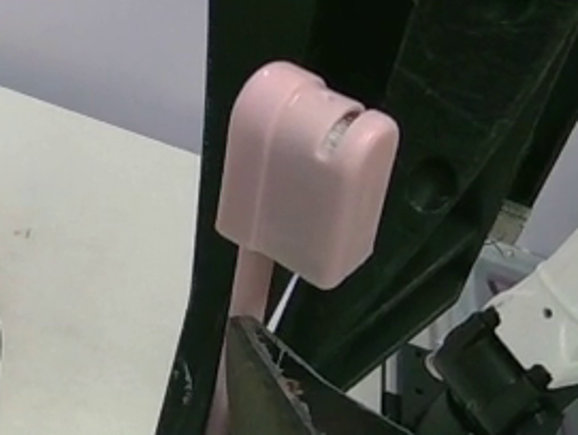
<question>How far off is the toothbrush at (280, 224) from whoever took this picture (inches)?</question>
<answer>4.9 inches.</answer>
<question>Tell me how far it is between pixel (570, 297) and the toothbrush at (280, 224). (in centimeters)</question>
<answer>44.7 centimeters.</answer>
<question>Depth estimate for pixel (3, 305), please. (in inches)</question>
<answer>24.0 inches.</answer>
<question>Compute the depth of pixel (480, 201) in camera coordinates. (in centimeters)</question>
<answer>17.4 centimeters.</answer>
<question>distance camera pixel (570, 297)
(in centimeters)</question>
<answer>53.7 centimeters.</answer>
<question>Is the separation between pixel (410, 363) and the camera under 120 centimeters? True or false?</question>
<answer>True.</answer>
